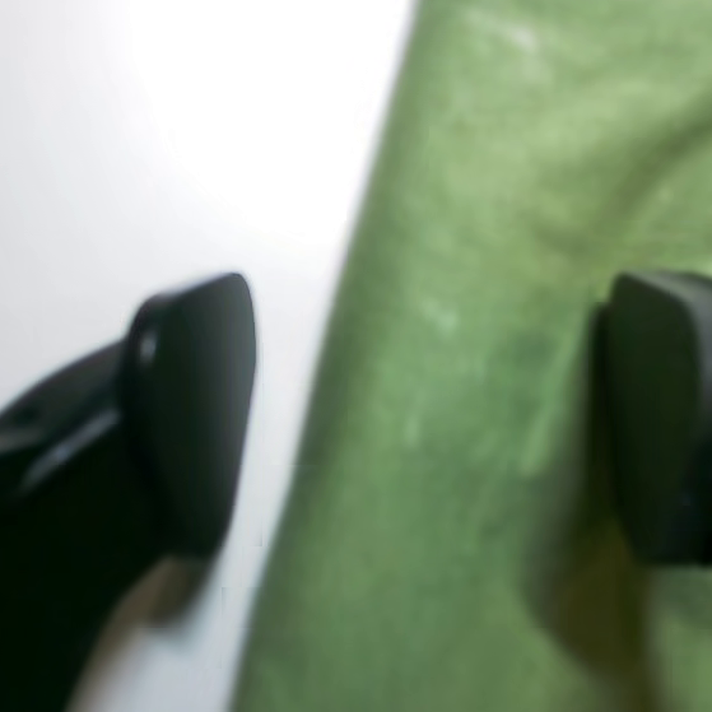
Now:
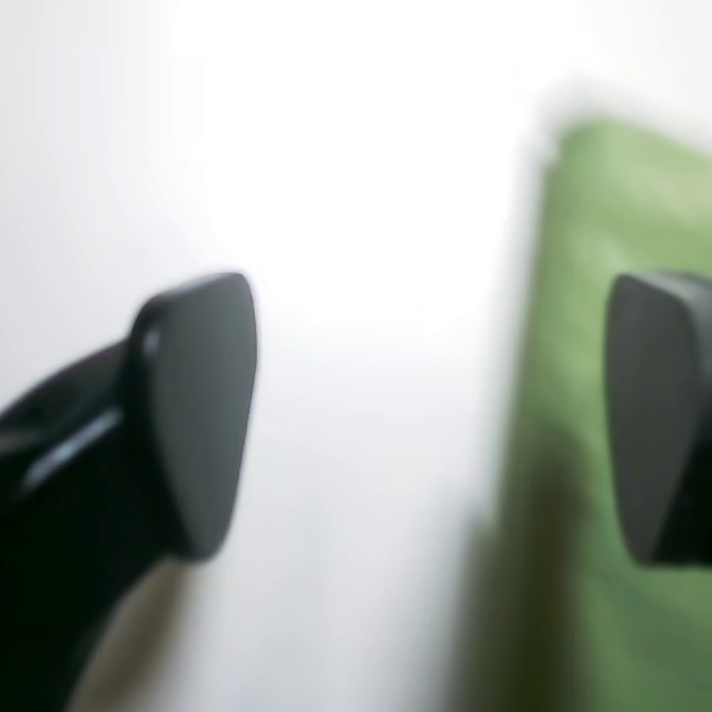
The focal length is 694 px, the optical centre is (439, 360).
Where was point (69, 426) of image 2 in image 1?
on the gripper
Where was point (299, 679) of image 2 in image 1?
hidden
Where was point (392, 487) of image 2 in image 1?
hidden
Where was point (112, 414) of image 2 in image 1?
on the gripper
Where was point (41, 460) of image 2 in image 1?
on the gripper
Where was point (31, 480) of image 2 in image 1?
on the gripper
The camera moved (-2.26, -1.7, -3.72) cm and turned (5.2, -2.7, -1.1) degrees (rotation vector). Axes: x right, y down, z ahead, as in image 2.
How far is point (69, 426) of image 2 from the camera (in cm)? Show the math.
Match in image 1: it moves with the camera, so can't triangulate
Depth by eye ≈ 7.2 cm
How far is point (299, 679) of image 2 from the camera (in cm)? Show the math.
Match in image 1: hidden, so can't triangulate
Depth by eye ≈ 13.9 cm
